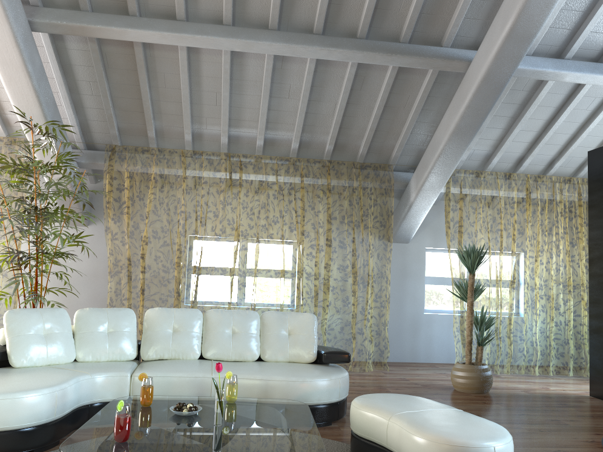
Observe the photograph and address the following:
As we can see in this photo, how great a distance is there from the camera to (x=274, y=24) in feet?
16.5

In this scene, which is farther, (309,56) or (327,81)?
(327,81)

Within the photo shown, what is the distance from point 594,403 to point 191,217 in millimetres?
9284

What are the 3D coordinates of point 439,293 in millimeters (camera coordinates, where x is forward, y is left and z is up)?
(7745, -1985, -977)

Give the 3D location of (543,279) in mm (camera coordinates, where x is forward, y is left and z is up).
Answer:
(11598, -5226, -1148)

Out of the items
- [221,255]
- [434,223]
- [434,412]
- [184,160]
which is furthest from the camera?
[184,160]

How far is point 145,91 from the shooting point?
5.71 meters

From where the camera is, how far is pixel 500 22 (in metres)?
4.64

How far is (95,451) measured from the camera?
233 centimetres

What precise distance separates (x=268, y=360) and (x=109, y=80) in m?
3.40

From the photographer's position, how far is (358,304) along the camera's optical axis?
11.7 metres

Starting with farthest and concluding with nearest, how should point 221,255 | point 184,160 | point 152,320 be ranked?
point 184,160, point 221,255, point 152,320

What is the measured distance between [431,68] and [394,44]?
44cm

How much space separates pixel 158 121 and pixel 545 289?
10.7m

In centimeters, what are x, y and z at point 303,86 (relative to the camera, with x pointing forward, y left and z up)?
(570, -2, 148)

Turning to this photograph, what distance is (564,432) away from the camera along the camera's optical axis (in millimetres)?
4140

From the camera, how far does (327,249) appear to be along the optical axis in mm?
16527

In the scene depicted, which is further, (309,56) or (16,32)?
(309,56)

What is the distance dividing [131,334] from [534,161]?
17.8ft

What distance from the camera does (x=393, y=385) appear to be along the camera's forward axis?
574 centimetres

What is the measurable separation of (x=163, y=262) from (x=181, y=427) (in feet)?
32.2

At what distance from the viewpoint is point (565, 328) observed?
42.7 ft
